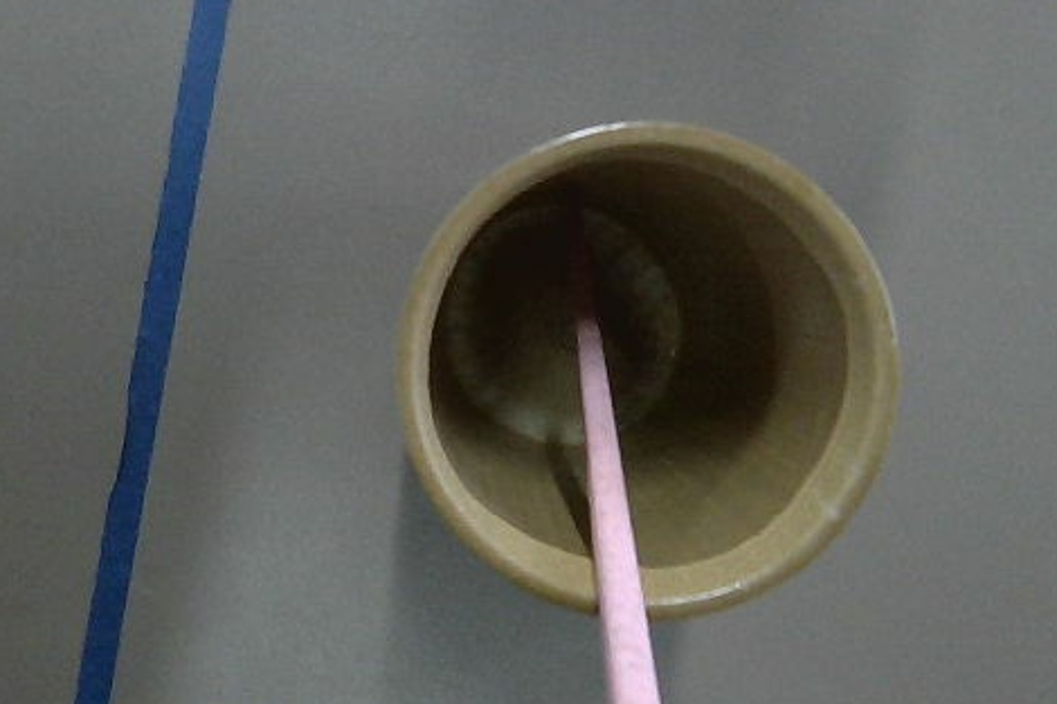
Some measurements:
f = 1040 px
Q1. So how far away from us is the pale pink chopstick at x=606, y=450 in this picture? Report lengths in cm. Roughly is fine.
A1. 20 cm

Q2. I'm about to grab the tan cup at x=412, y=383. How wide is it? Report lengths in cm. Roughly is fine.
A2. 8 cm

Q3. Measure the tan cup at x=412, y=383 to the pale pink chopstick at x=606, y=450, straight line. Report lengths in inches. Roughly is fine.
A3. 2 in

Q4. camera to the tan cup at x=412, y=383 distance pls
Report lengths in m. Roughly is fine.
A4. 0.17 m

